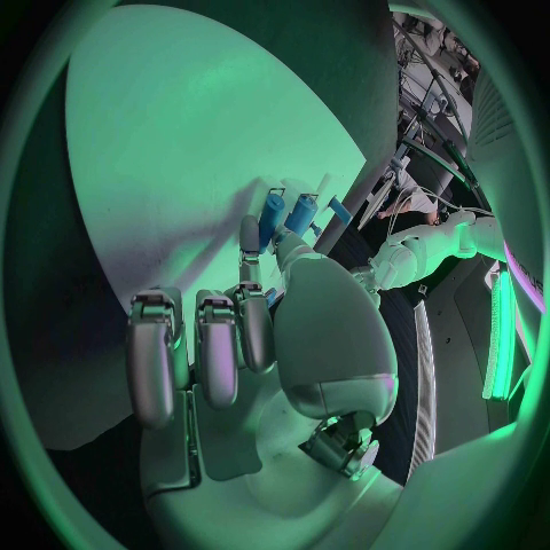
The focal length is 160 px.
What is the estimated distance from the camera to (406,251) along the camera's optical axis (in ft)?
0.96

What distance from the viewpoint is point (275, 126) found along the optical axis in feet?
0.29

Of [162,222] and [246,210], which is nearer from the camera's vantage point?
[162,222]

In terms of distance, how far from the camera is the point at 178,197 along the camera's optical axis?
7.5 cm

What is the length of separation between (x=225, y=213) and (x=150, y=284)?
72 millimetres

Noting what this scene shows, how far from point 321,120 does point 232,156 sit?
9.2 cm

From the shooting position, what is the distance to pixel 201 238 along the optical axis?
0.11m

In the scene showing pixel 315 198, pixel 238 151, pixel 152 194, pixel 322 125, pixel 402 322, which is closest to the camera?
pixel 152 194

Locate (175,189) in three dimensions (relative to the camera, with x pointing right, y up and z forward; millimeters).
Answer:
(-52, 38, 71)

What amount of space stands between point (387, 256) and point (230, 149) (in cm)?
40.7

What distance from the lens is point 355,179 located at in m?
0.30

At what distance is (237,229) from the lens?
0.14 m

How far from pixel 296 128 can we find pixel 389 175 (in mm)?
1637

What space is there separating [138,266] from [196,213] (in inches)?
1.89

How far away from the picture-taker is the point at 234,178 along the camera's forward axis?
0.10 meters

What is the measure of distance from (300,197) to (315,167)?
4.8 centimetres

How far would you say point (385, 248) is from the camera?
13.33 inches

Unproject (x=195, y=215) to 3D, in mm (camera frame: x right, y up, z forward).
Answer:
(-50, 31, 92)

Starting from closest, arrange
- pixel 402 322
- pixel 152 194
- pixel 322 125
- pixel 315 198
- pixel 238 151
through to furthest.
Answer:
pixel 152 194 < pixel 238 151 < pixel 322 125 < pixel 315 198 < pixel 402 322

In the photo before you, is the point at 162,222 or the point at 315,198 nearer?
the point at 162,222

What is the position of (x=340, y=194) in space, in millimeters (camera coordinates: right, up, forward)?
(136, 125, 266)

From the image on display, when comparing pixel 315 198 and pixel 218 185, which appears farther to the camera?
pixel 315 198

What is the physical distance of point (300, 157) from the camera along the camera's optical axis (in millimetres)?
126
